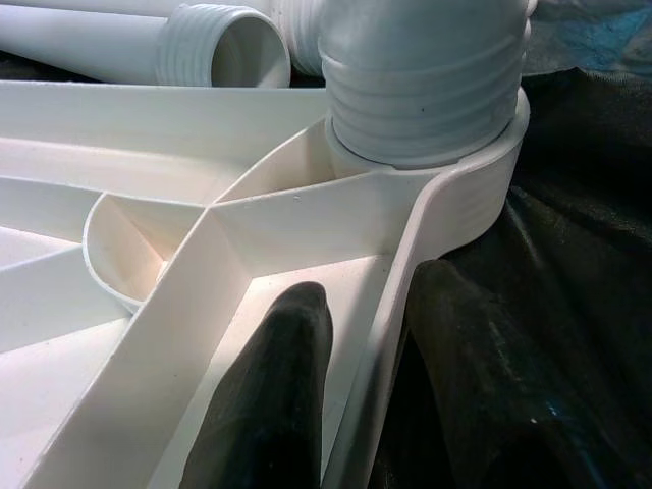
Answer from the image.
Relative to the camera, the spot at (276, 349) sits at a depth of 3 inches.
The camera's distance to the spot at (578, 93) comes out to 6 inches.
When the spot at (350, 227) and the spot at (428, 56) are compared by distance to the camera, the closer is the spot at (428, 56).
The spot at (222, 287) has a depth from the camera of 6 inches.
